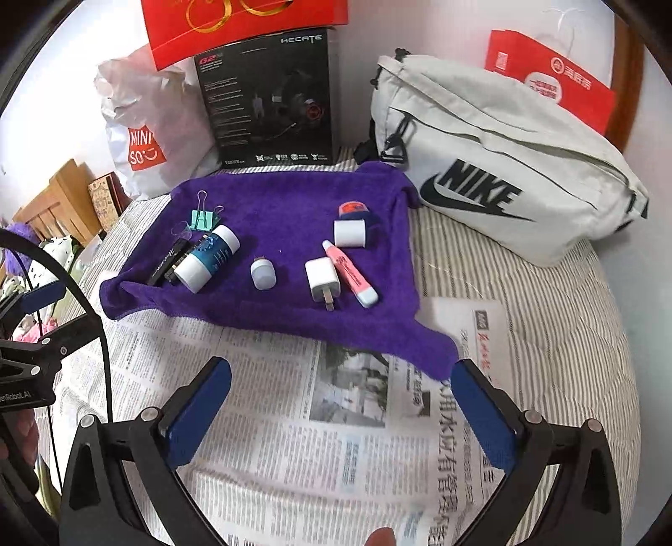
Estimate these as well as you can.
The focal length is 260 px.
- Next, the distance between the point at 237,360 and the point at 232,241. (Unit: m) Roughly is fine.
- approx 0.12 meters
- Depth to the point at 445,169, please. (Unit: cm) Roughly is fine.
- It's roughly 25 centimeters from the lens.
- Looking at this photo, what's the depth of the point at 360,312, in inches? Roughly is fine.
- The depth is 9 inches.
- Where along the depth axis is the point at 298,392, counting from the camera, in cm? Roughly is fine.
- Roughly 19 centimeters.
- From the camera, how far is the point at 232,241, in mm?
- 256 millimeters, roughly.
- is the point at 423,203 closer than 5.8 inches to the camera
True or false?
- False
